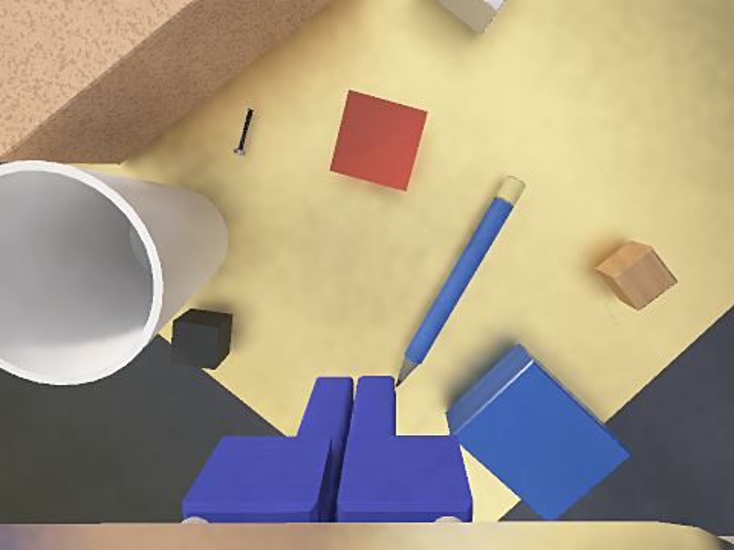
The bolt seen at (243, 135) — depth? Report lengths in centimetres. 25.3 cm
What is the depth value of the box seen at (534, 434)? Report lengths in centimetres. 25.3 cm
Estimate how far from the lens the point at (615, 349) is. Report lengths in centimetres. 27.0 cm
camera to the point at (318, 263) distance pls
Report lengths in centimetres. 26.9 cm
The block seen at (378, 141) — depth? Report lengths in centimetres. 22.0 cm
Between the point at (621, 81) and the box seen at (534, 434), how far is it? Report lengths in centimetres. 18.3 cm
